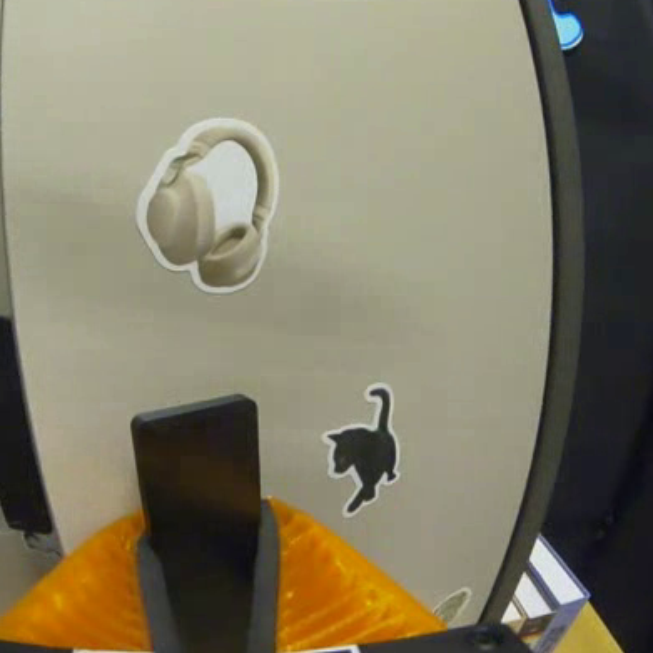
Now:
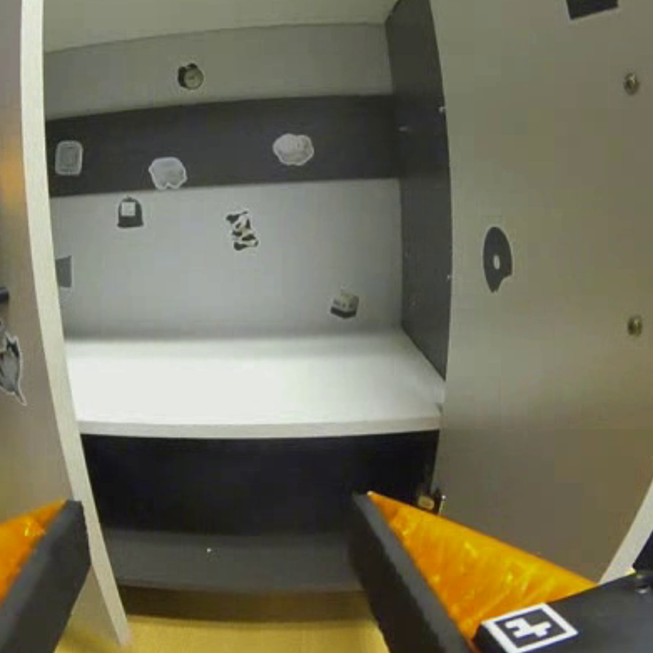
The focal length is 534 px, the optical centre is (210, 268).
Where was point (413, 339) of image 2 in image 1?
hidden
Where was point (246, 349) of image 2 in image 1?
hidden
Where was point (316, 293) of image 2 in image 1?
hidden
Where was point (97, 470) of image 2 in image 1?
hidden
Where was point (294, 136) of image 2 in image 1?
hidden
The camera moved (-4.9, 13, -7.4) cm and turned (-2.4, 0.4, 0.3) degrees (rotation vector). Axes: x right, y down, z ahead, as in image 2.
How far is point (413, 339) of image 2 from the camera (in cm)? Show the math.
In image 1: hidden, so can't triangulate
Estimated depth ≈ 60.8 cm
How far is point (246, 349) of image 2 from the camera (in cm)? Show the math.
In image 1: hidden, so can't triangulate
Estimated depth ≈ 62.2 cm
